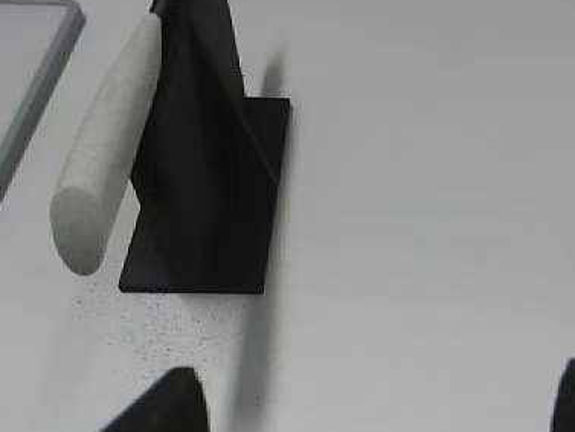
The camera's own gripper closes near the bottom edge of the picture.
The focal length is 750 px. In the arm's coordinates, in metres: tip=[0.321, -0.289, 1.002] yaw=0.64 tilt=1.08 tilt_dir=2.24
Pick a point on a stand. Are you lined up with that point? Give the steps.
Stand: pixel (214, 159)
Where the gripper would land if it went straight down: below the image
Offset right in the image ≈ -0.095 m
Offset up in the image ≈ 0.244 m
Image right, in the arm's axes = (cos(yaw), sin(yaw)) = (cos(0.64), sin(0.64)) = (0.802, 0.597)
Image up, in the arm's axes = (-sin(yaw), cos(yaw)) = (-0.597, 0.802)
Move = offset right · image right + offset up · image up = -0.095 · (0.802, 0.597) + 0.244 · (-0.597, 0.802) = (-0.222, 0.139) m
Goal = tip + move = (0.321, -0.289) + (-0.222, 0.139) = (0.099, -0.150) m
Length of the move = √((-0.222)² + 0.139²) = 0.262 m
Lined up (within 0.02 m)? 0.262 ≥ 0.02, so no
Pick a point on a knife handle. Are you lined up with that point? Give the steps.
Knife handle: pixel (106, 144)
Where the gripper would land if it went straight down: below the image
Offset right in the image ≈ -0.100 m
Offset up in the image ≈ 0.149 m
Image right, in the arm's axes = (cos(yaw), sin(yaw)) = (cos(0.64), sin(0.64)) = (0.802, 0.597)
Image up, in the arm's axes = (-sin(yaw), cos(yaw)) = (-0.597, 0.802)
Move = offset right · image right + offset up · image up = -0.100 · (0.802, 0.597) + 0.149 · (-0.597, 0.802) = (-0.169, 0.060) m
Goal = tip + move = (0.321, -0.289) + (-0.169, 0.060) = (0.152, -0.229) m
Length of the move = √((-0.169)² + 0.060²) = 0.179 m
Lined up (within 0.02 m)? 0.179 ≥ 0.02, so no
